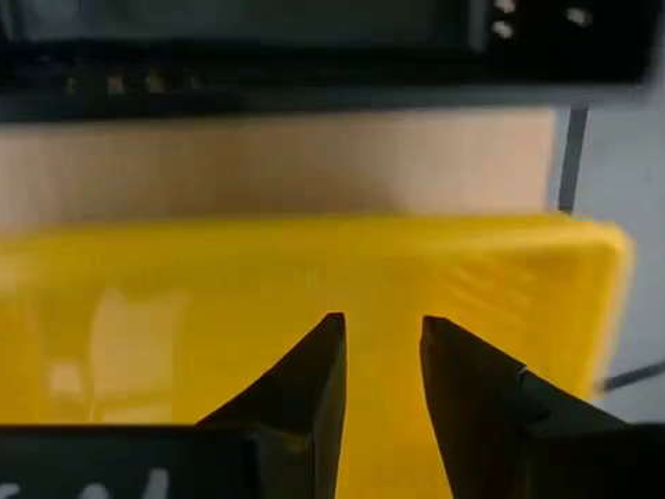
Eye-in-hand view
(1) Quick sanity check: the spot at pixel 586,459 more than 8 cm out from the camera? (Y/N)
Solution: N
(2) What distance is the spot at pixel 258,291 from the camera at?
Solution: about 18 cm
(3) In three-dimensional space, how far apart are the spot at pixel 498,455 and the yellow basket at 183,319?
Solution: about 14 cm
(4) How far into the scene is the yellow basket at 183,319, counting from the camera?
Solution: about 18 cm
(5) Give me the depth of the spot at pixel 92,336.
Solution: about 17 cm
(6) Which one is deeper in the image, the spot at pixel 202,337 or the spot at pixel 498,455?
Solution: the spot at pixel 202,337
